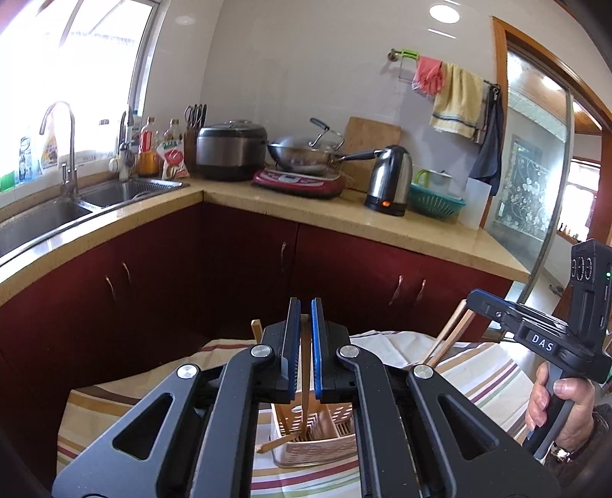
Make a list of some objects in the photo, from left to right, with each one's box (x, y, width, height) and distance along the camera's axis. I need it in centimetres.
- silver rice cooker: [195, 120, 73, 61]; 81.9 cm
- red induction cooker: [252, 168, 93, 31]; 81.5 cm
- stainless steel wok: [268, 118, 107, 57]; 80.4 cm
- wooden cutting board: [342, 116, 59, 76]; 102.5 cm
- stainless steel electric kettle: [365, 145, 48, 71]; 70.5 cm
- green plastic basket: [409, 183, 57, 36]; 83.5 cm
- yellow towel: [430, 62, 54, 76]; 75.4 cm

